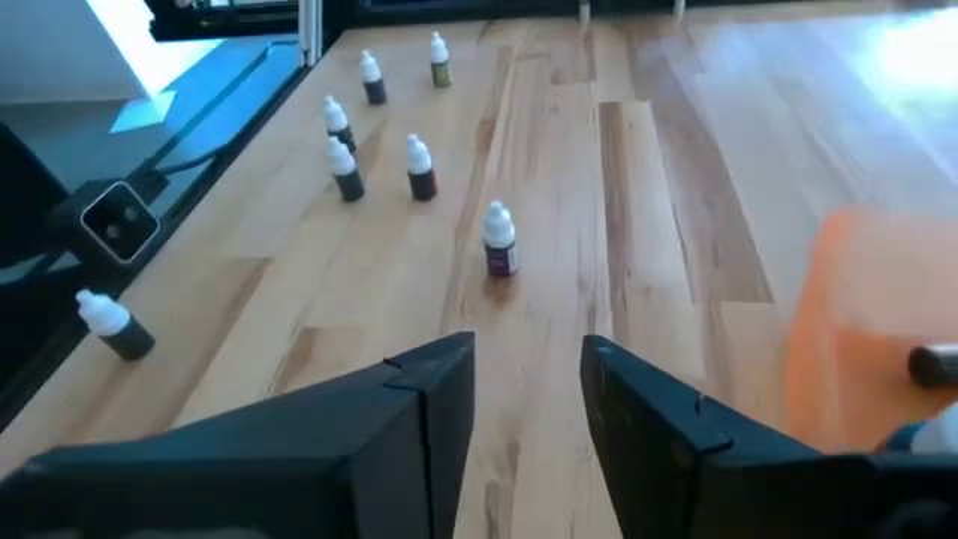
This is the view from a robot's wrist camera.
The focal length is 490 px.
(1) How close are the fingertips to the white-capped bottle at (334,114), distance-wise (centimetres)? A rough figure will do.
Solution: approximately 34 cm
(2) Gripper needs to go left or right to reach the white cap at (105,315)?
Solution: left
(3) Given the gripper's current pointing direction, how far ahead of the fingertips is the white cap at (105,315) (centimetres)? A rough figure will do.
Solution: approximately 14 cm
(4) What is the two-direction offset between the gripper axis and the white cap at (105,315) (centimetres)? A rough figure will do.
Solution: 22 cm to the left, then 6 cm down
